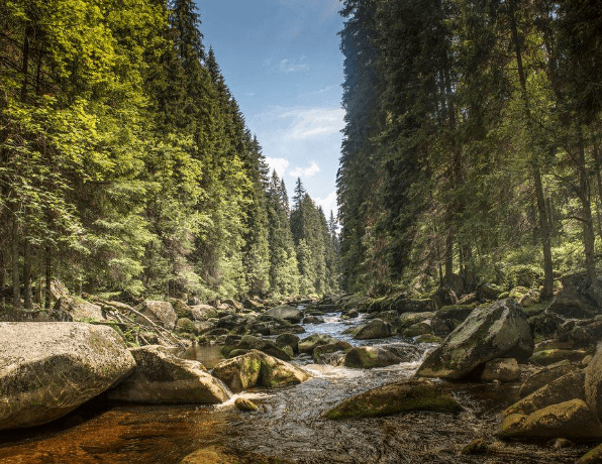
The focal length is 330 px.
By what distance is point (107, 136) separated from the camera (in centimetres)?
953

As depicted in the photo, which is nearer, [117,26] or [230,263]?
[117,26]

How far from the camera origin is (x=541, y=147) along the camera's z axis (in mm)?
9393

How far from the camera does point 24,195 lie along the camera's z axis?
7752 millimetres

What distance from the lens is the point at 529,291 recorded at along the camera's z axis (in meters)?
13.2

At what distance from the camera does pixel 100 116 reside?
36.0ft

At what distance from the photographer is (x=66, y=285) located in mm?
10705

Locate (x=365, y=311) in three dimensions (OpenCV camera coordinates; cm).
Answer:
(491, 608, 2551)

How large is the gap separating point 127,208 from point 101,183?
52.9 inches

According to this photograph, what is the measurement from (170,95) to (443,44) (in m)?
17.2

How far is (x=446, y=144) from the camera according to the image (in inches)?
585

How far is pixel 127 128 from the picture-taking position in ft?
40.5

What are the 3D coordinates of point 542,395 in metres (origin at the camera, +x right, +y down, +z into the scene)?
(3.42, 2.32, 4.72)

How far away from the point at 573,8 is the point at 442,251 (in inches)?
390

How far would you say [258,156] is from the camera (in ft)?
159

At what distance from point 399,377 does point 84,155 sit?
1069cm

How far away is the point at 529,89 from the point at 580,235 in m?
7.77

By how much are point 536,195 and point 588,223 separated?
1678 mm

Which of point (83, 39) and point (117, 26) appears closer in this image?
point (83, 39)

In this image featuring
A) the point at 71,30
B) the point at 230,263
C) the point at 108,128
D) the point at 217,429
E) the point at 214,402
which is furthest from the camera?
the point at 230,263

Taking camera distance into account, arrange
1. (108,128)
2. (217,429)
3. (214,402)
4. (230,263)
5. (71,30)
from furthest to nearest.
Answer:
1. (230,263)
2. (108,128)
3. (71,30)
4. (214,402)
5. (217,429)

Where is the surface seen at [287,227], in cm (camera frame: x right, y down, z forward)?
(-240, -79, 5834)
